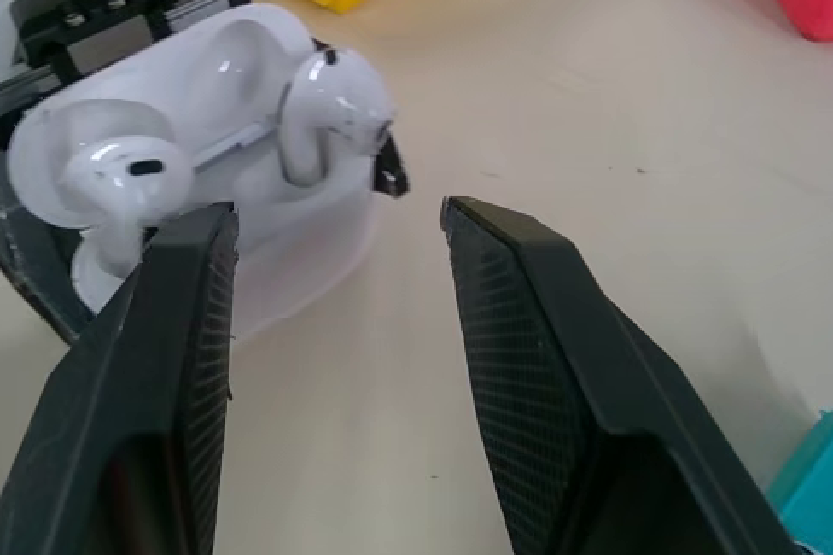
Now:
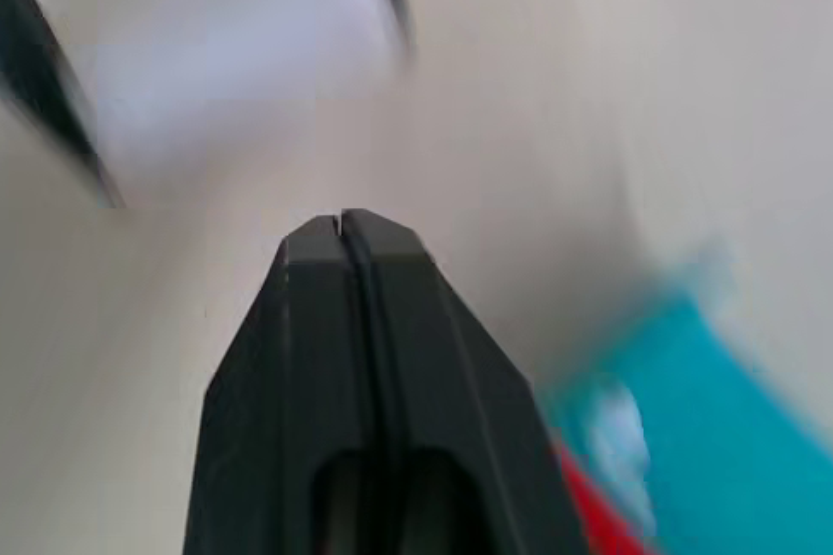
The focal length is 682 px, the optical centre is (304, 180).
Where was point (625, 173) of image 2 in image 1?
[754, 326]
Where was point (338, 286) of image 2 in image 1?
on the gripper
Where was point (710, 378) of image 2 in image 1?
out of view
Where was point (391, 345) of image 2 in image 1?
on the gripper
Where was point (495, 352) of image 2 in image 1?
on the gripper
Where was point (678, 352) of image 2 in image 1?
out of view
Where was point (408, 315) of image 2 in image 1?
on the gripper
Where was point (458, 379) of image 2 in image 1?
on the gripper
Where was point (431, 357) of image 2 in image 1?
on the gripper
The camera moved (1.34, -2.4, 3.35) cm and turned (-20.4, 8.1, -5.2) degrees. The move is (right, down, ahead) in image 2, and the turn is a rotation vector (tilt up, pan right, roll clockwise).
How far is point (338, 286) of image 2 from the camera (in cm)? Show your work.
Same point in image 1: it moves with the camera, so can't triangulate
Depth ≈ 7.1 cm
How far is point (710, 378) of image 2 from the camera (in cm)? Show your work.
Same point in image 1: out of view, so can't triangulate
Depth ≈ 19.0 cm
